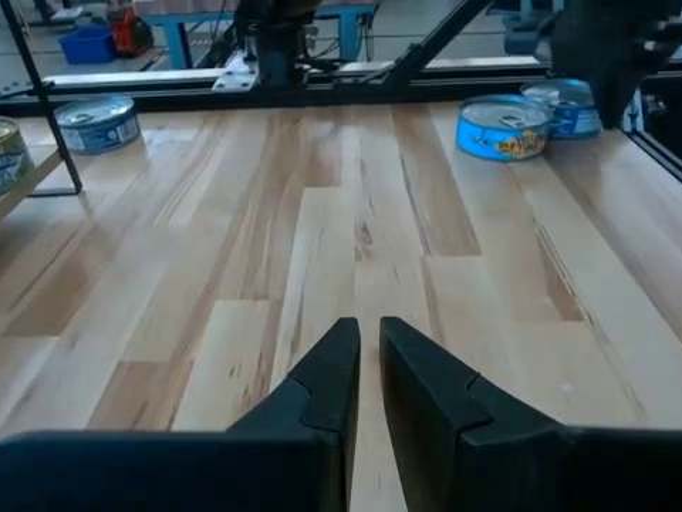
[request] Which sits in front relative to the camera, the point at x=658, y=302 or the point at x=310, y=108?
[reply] the point at x=658, y=302
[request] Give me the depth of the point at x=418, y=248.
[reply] roughly 32.7 centimetres
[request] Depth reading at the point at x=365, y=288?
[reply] roughly 29.5 centimetres
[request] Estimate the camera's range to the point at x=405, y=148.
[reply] roughly 45.8 centimetres
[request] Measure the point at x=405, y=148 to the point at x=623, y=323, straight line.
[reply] roughly 26.2 centimetres
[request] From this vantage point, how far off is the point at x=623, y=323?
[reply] roughly 26.2 centimetres
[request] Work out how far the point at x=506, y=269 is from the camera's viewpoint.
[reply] roughly 30.4 centimetres
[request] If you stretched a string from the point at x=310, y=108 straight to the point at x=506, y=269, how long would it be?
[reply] roughly 35.1 centimetres
